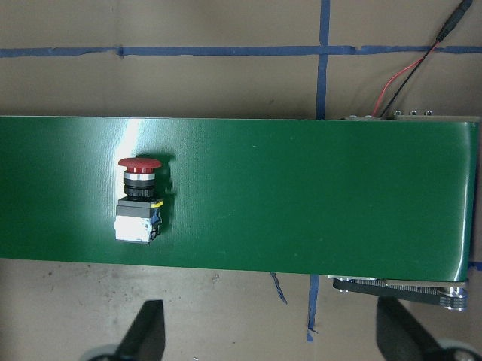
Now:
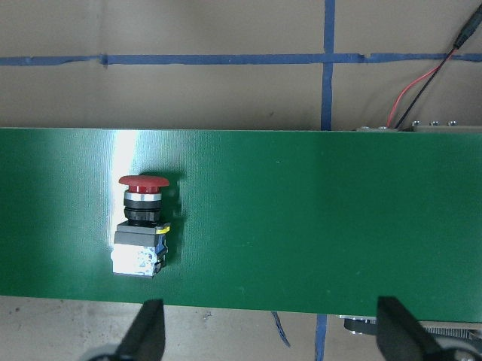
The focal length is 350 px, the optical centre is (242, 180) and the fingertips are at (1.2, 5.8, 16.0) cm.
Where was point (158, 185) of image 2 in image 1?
[152, 166]
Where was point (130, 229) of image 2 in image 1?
[129, 204]
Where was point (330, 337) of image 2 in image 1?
[321, 295]
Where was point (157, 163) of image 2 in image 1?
[151, 147]
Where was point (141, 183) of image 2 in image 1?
[137, 165]
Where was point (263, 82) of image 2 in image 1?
[264, 72]
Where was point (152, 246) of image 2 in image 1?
[148, 217]
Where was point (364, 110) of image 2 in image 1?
[355, 98]
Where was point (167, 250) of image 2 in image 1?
[161, 221]
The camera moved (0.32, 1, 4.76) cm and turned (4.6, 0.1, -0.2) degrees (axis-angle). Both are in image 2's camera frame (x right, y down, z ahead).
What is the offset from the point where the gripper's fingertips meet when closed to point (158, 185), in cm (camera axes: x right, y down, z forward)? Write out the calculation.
In image 1: (152, 166)
Lens distortion: small
Corrected for the turn = (152, 166) rotated by (-4.6, -0.1, 0.2) degrees = (151, 194)
Shift in y = 194 - 185 = 9 px, too small to triangulate
Depth ~ 28.6 cm
Right of the camera = (x - centre x) * depth / focal length = (158 - 242) * 28.6 / 350 = -6.9 cm
Down from the camera = (y - centre y) * depth / focal length = (185 - 180) * 28.6 / 350 = 0.4 cm
Offset = (right, down, depth) - fingertips = (-6.9, 0.4, 28.6) - (1.2, 5.8, 16.0) = (-8.1, -5.4, 12.6) cm
Would the fingertips close on that exact spot? no
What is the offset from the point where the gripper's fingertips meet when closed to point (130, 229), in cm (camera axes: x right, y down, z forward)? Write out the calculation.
In image 1: (129, 204)
Lens distortion: small
Corrected for the turn = (129, 204) rotated by (-4.6, -0.1, 0.2) degrees = (127, 232)
Shift in x = 127 - 130 = -3 px, too small to triangulate
Depth ~ 27.6 cm
Right of the camera = (x - centre x) * depth / focal length = (130 - 242) * 27.6 / 350 = -8.8 cm
Down from the camera = (y - centre y) * depth / focal length = (229 - 180) * 27.6 / 350 = 3.9 cm
Offset = (right, down, depth) - fingertips = (-8.8, 3.9, 27.6) - (1.2, 5.8, 16.0) = (-10.0, -1.9, 11.6) cm
Would the fingertips close on that exact spot? no
